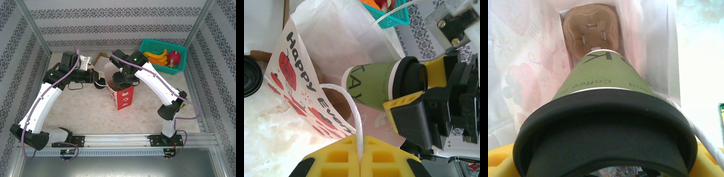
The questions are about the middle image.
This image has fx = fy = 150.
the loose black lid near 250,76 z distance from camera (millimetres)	308
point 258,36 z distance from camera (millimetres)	344
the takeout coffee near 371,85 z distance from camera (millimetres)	198
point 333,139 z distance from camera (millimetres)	412
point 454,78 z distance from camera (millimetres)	137
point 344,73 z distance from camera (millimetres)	251
